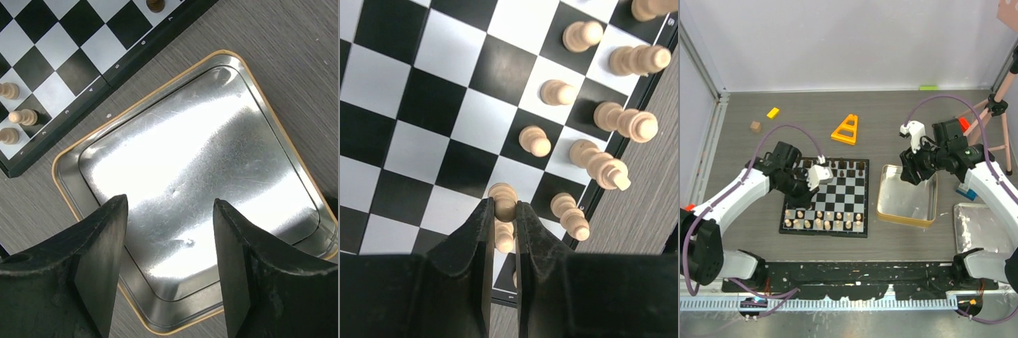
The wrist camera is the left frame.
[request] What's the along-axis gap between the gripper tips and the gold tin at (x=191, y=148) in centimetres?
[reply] 11.9 centimetres
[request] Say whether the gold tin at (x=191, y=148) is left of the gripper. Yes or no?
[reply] no
